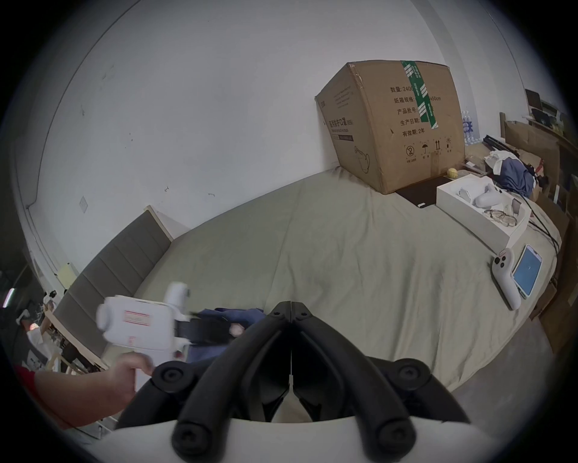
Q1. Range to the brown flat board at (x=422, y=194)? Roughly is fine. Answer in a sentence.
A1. It's roughly 48 cm from the lens.

